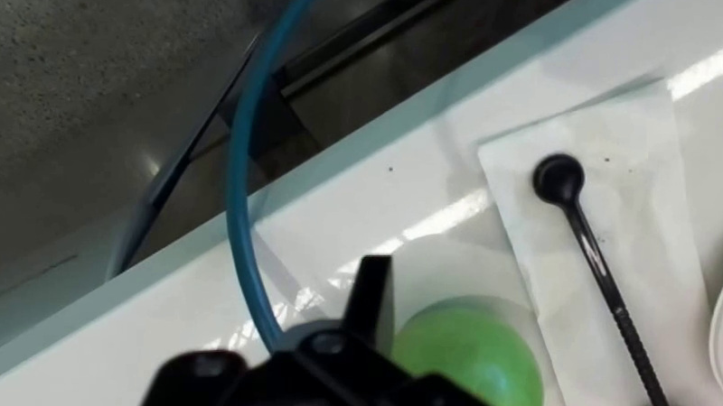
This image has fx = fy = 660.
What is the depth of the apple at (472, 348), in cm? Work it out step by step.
True size ~ 6.1 cm
Edge pixels: (410, 318), (541, 382)
Size in the image = sqrt((541 - 410)**2 + (382 - 318)**2) = 146 px
Distance = focal length * true size / size in the image = 660 * 6.1 / 146 = 27.6 cm
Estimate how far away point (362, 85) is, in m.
0.363
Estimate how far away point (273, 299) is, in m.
0.292
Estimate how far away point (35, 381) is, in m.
0.297
